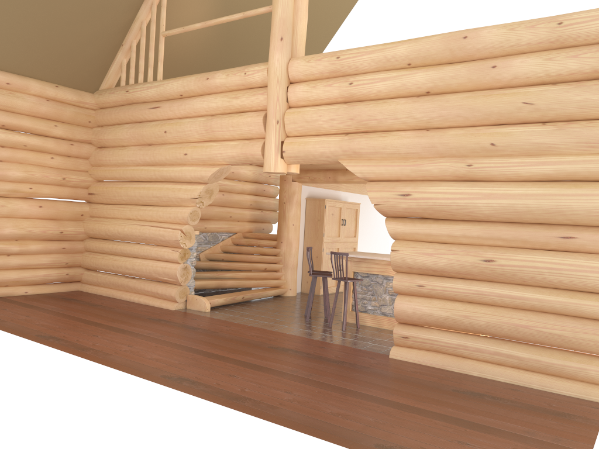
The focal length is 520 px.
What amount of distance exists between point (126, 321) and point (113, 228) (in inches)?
114

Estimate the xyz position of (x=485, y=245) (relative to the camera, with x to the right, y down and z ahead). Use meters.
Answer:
(2.41, 0.27, 6.72)

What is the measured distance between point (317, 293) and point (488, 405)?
7.67 meters

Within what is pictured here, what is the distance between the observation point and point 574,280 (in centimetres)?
597

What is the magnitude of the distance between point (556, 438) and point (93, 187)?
1010 centimetres

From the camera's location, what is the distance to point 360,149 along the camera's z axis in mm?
7639

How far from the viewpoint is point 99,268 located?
11200 mm

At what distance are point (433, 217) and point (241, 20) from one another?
811 centimetres

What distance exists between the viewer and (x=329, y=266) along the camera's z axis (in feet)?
43.5

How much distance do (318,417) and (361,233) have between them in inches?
439

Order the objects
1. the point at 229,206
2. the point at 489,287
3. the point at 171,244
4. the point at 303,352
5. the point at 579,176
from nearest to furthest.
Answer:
the point at 579,176 → the point at 489,287 → the point at 303,352 → the point at 171,244 → the point at 229,206

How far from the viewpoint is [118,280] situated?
10854 mm

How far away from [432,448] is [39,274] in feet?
30.2

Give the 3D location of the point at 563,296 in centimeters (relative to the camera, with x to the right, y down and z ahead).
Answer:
(309, 84, 607)

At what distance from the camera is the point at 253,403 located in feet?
16.8

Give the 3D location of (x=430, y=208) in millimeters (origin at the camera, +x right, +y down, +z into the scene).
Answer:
(1762, -216, 6961)

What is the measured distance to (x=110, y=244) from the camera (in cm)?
1104

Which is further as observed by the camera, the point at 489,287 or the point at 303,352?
the point at 303,352

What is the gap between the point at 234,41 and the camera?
13033 mm

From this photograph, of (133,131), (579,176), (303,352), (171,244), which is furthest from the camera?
(133,131)

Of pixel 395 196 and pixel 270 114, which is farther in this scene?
pixel 270 114

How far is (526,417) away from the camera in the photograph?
515 cm

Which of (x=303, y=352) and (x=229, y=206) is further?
(x=229, y=206)
